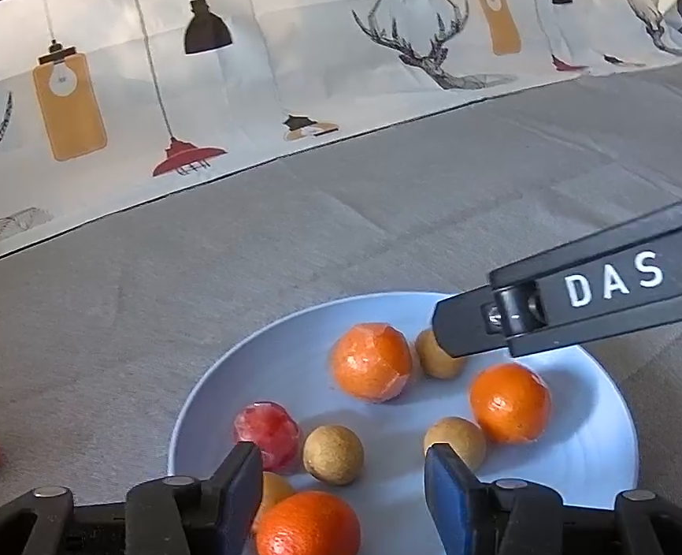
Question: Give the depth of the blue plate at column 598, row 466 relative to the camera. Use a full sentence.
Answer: The scene depth at the blue plate at column 598, row 466 is 224 millimeters.

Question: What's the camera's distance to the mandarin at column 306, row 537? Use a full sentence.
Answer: The camera sees the mandarin at column 306, row 537 at a depth of 185 millimeters.

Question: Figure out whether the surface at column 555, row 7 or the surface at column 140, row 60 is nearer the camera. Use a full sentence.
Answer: Of the surface at column 140, row 60 and the surface at column 555, row 7, the one in front from the camera's view is the surface at column 140, row 60.

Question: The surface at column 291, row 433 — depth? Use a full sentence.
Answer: The distance from the camera to the surface at column 291, row 433 is 244 millimeters.

